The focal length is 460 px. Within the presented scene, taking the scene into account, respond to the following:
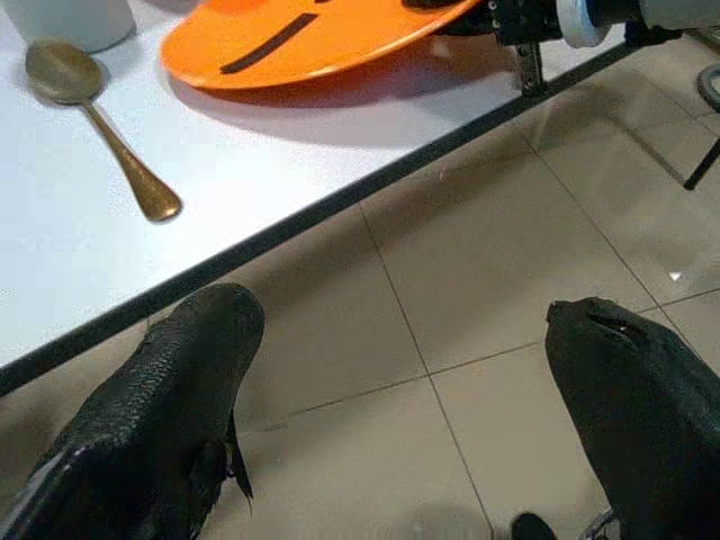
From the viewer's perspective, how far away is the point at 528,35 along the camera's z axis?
24.9 centimetres

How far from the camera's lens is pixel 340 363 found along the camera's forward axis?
88.9cm

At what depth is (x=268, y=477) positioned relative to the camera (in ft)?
2.636

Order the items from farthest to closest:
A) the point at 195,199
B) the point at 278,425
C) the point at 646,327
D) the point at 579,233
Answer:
1. the point at 579,233
2. the point at 278,425
3. the point at 195,199
4. the point at 646,327

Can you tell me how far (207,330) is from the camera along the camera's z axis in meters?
0.077

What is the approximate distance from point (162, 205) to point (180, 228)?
19 mm

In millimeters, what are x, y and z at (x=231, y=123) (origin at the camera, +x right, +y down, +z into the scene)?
(-80, -89, 278)

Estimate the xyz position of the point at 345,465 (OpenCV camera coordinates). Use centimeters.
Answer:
(-2.8, 34.7, 80.9)

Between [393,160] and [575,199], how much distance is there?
974 mm

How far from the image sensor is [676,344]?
71 millimetres

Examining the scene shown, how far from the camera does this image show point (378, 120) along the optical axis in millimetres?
274

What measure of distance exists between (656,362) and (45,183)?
0.294m

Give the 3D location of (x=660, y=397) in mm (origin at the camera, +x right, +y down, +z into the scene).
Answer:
(43, 18, 65)

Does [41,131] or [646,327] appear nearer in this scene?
[646,327]

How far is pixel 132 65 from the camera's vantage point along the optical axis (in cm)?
31.7

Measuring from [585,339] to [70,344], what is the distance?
0.210m

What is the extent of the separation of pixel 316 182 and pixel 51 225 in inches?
5.47

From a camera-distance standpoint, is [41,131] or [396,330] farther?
[396,330]

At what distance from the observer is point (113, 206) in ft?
0.793

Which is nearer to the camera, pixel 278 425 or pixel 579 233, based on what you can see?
pixel 278 425

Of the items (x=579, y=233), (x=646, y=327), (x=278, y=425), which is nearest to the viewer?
(x=646, y=327)

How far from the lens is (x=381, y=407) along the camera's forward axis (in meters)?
0.850

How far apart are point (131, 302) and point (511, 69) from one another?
0.265m
